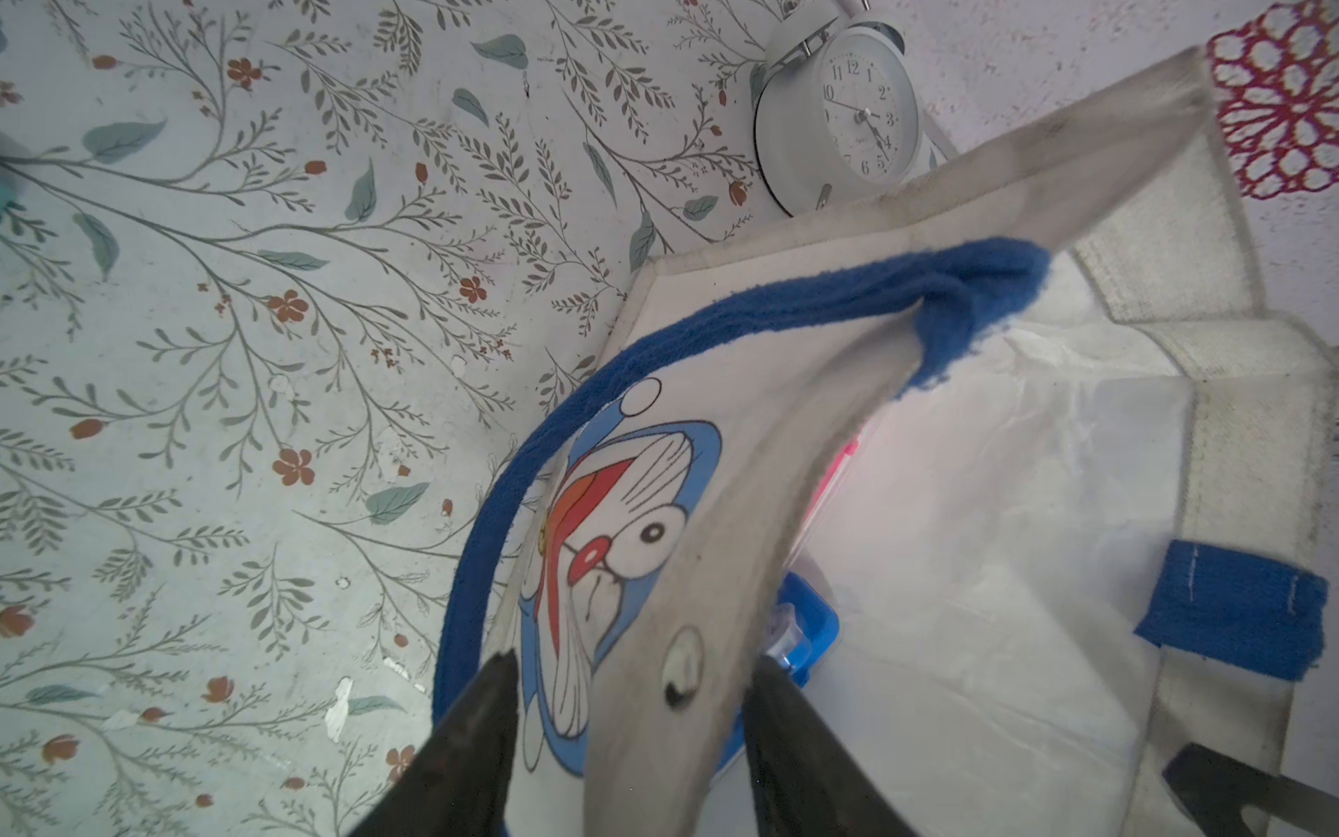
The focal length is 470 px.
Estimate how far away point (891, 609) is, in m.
0.257
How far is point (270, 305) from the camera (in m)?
0.236
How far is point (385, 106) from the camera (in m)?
0.255
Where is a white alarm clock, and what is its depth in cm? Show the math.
Pixel: (839, 137)
Endpoints: (755, 120), (910, 78)
Apparent size = sqrt((910 - 755)^2 + (120 - 78)^2) = 161 px
True size ≈ 11.7 cm
Depth = focal length * true size / apparent size = 470 * 11.7 / 161 = 34.2 cm
